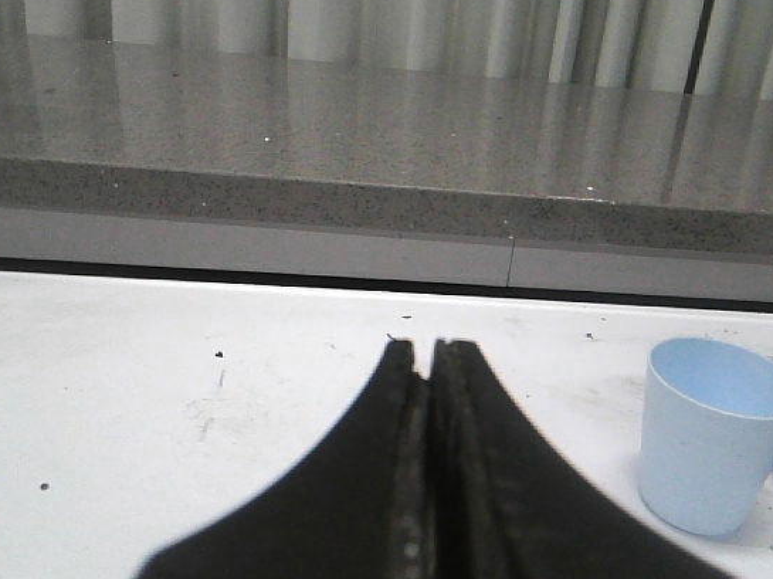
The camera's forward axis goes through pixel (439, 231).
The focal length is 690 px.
What is the 3D position of the cup relative to the camera, given as x, y, z in inches with axes x forward, y right, z up?
Answer: (13.6, 5.3, -4.6)
